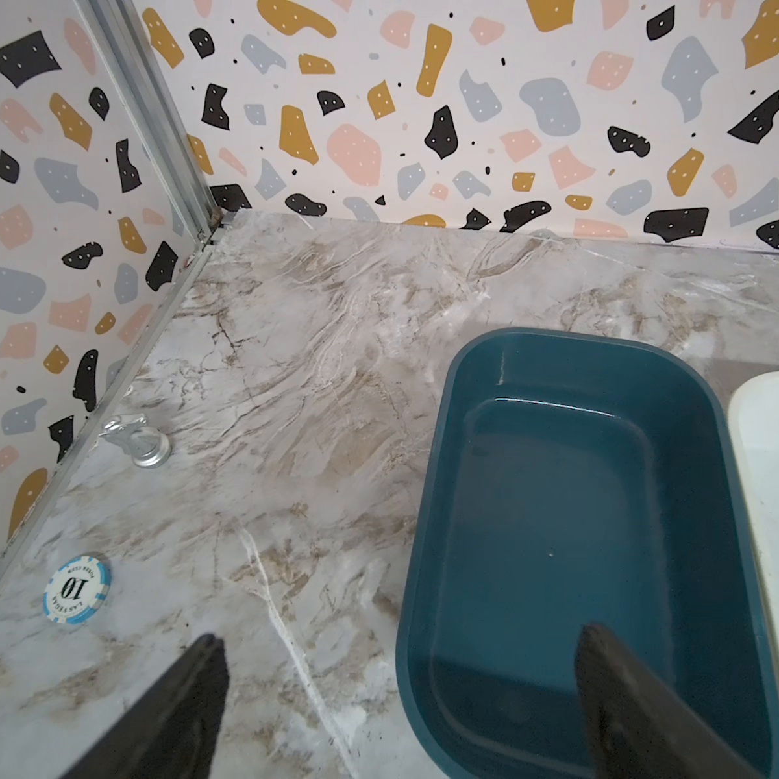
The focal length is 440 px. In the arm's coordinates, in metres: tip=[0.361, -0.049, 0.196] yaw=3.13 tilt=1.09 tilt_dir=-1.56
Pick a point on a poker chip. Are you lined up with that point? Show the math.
Poker chip: pixel (75, 588)
Where the gripper would land if lowered straight down: (407, 696)
Offset right in the picture ~ -0.219 m
Offset up in the picture ~ 0.062 m
Picture right, in the arm's axes = (cos(yaw), sin(yaw)) = (cos(3.13), sin(3.13)) = (-1.000, 0.012)
Picture up, in the arm's axes = (-sin(yaw), cos(yaw)) = (-0.012, -1.000)
Move = offset right * picture right + offset up * picture up = -0.219 * (-1.000, 0.012) + 0.062 * (-0.012, -1.000) = (0.218, -0.065) m
Goal = tip + move = (0.361, -0.049) + (0.218, -0.065) = (0.579, -0.114) m
Distance to move = sqrt(0.218**2 + (-0.065)**2) = 0.227 m
Lined up (within 0.02 m)? 0.227 >= 0.02, so no
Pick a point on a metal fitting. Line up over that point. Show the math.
Metal fitting: pixel (137, 441)
Where the gripper would land if lowered straight down: (407, 696)
Offset right in the picture ~ -0.194 m
Offset up in the picture ~ 0.152 m
Picture right, in the arm's axes = (cos(yaw), sin(yaw)) = (cos(3.13), sin(3.13)) = (-1.000, 0.012)
Picture up, in the arm's axes = (-sin(yaw), cos(yaw)) = (-0.012, -1.000)
Move = offset right * picture right + offset up * picture up = -0.194 * (-1.000, 0.012) + 0.152 * (-0.012, -1.000) = (0.192, -0.154) m
Goal = tip + move = (0.361, -0.049) + (0.192, -0.154) = (0.553, -0.203) m
Distance to move = sqrt(0.192**2 + (-0.154)**2) = 0.246 m
Lined up before the move (within 0.02 m)? 0.246 >= 0.02, so no
